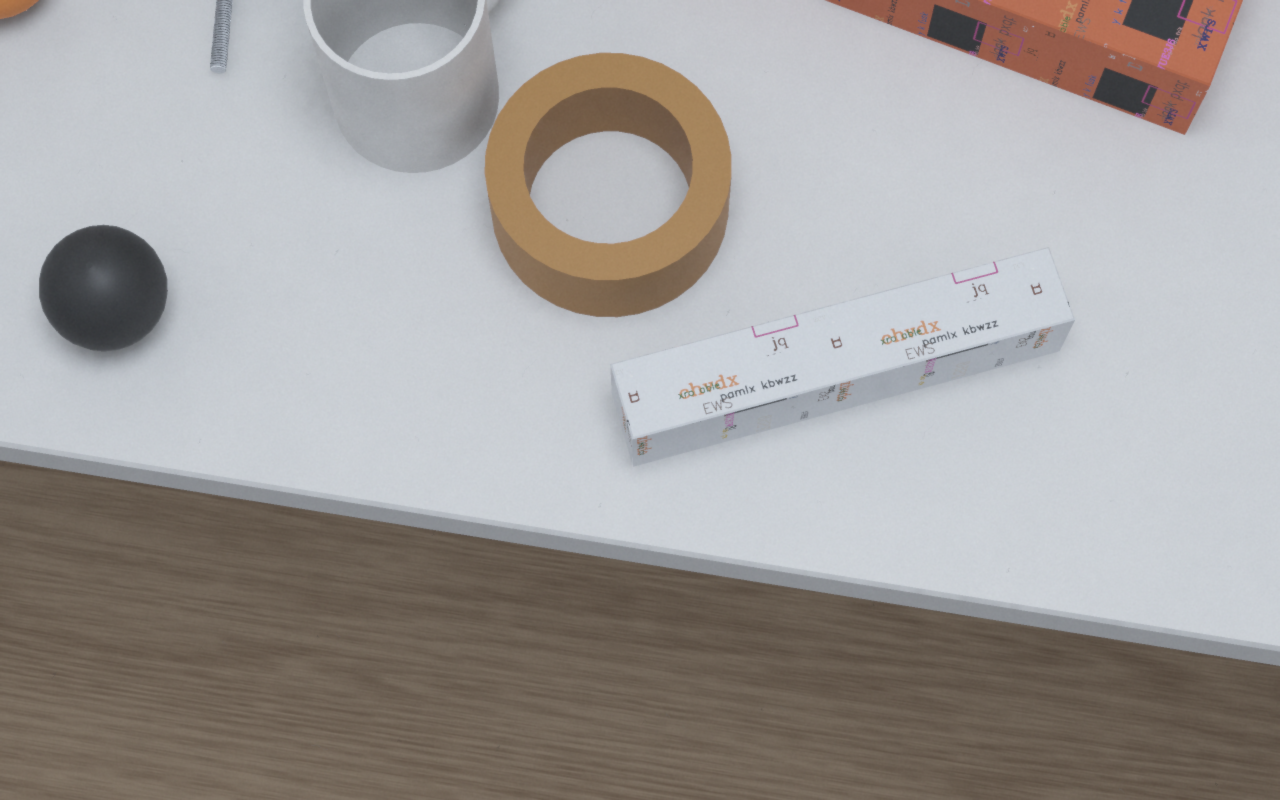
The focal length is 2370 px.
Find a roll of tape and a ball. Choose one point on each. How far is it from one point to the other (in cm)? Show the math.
Roll of tape: at (609, 107), depth ~ 109.5 cm
Ball: at (103, 288), depth ~ 104.0 cm
Offset across the image ~ 23.7 cm
Depth offset = 109.5 - 104.0 = 5.5 cm
Total distance = sqrt(offset across the image**2 + depth offset**2) = sqrt(23.7**2 + 5.5**2) = 24.3 cm
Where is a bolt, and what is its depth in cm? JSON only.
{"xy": [221, 36], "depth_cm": 112.7}
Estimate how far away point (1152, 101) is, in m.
1.101
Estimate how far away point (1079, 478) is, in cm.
106.7
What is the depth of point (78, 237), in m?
1.050
